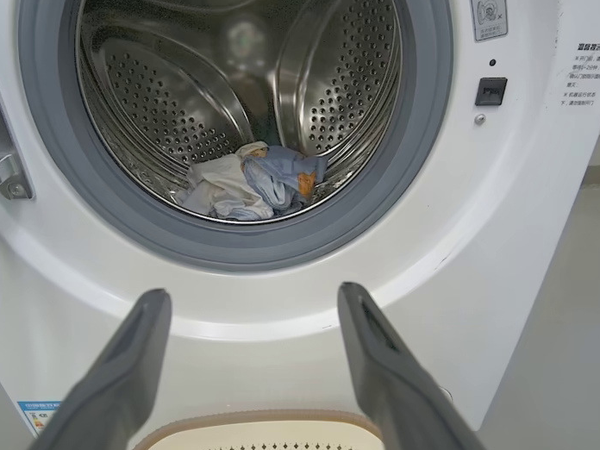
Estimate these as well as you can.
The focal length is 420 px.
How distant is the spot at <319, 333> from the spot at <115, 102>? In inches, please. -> 16.2 inches
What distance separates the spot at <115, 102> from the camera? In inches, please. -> 21.8 inches
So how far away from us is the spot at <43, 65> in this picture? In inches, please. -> 10.5 inches
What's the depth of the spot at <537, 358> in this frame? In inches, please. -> 25.9 inches
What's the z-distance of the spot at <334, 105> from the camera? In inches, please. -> 23.4 inches
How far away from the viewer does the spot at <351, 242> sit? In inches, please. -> 15.3 inches
